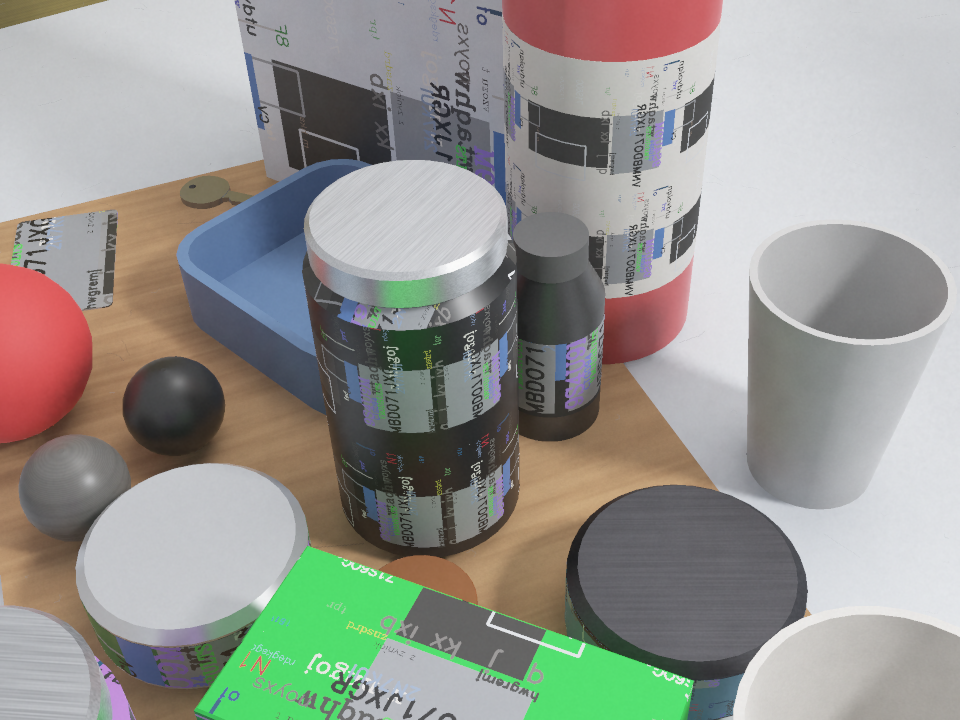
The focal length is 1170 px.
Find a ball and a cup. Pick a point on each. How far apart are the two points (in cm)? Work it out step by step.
Ball: pixel (173, 406), depth ≈ 48.2 cm
Cup: pixel (827, 380), depth ≈ 42.2 cm
Offset in the image plane ≈ 25.2 cm
Depth offset = 48.2 − 42.2 = 6.0 cm
Total distance = √(offset in the image plane² + depth offset²) = √(25.2² + 6.0²) = 25.9 cm
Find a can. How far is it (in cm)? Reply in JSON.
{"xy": [684, 586], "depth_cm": 40.9}
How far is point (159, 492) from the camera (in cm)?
44.9
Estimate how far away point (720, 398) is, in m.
0.529
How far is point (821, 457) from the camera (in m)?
0.454
